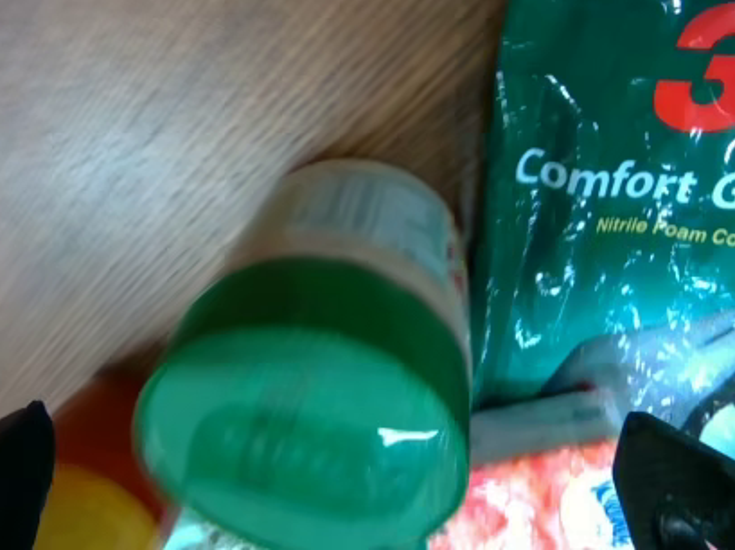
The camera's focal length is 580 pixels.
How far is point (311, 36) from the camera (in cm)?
15.9
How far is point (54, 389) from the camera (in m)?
0.244
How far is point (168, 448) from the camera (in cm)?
11.8
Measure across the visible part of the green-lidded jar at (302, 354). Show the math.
True size ≈ 6.2 cm
Opposite edges: (168, 354), (468, 354)
Size in pixels = 468 - 168 = 300 px
